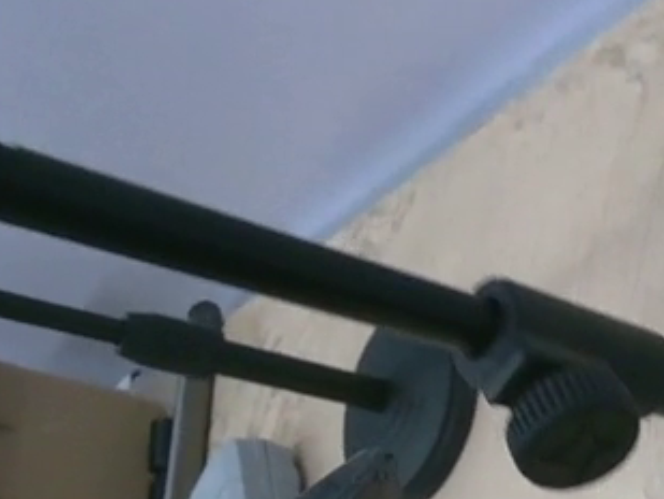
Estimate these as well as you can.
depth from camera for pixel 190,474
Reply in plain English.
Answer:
Estimated at 732 millimetres.
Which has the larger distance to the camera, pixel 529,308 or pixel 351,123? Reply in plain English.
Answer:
Pixel 351,123 is deeper.
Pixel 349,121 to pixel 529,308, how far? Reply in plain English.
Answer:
That's roughly 448 millimetres.
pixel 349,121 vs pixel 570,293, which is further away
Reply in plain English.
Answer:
Pixel 349,121 is the farther one.
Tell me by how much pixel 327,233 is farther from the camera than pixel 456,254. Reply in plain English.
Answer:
Approximately 168 millimetres.
